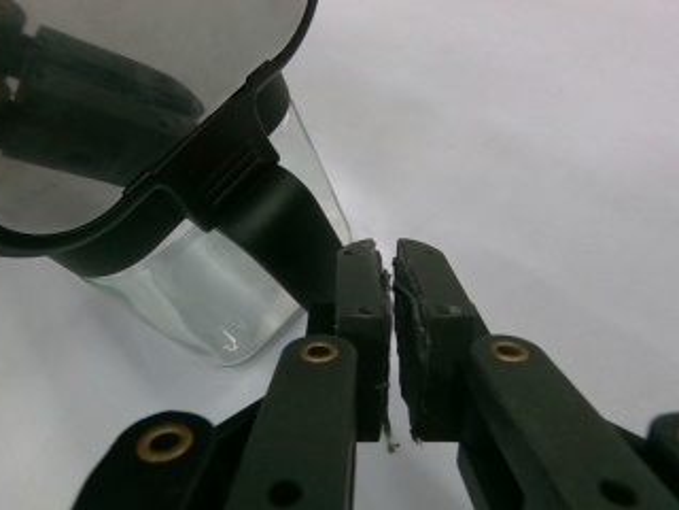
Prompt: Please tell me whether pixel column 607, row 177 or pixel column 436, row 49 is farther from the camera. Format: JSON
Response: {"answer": "pixel column 436, row 49"}

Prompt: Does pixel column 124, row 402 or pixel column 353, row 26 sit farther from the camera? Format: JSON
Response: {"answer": "pixel column 353, row 26"}

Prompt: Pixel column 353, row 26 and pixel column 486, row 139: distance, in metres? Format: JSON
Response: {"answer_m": 0.121}

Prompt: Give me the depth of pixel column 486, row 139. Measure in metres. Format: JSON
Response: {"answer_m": 0.184}

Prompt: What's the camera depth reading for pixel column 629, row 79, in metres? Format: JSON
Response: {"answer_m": 0.180}

